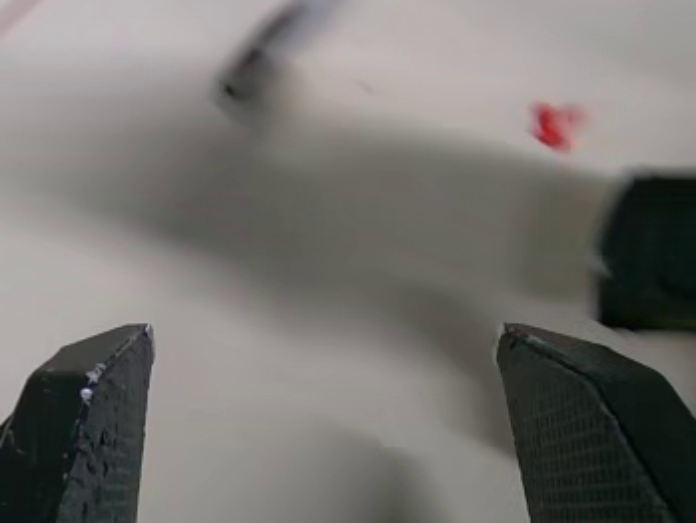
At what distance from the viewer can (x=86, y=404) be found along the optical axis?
7.1 centimetres

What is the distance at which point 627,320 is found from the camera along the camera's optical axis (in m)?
0.11

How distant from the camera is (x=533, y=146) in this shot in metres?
0.17

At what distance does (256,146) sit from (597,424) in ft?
0.35

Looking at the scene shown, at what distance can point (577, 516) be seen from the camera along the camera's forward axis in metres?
0.08

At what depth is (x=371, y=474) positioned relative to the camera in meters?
0.12

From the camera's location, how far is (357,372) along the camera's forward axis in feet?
0.43

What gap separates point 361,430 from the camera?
0.12 m

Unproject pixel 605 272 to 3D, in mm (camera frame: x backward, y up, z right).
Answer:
(-114, -2, 35)

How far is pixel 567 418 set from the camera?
3.37 inches

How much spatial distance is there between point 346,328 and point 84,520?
7.7 centimetres

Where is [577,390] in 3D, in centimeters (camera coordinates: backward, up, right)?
(-8.2, -1.3, 2.3)

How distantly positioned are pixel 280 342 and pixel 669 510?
0.265ft

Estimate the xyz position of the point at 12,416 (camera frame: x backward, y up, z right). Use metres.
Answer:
(-0.069, -0.014, -0.031)

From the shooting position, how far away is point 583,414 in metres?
0.08

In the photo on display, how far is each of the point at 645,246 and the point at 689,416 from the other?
1.66 inches
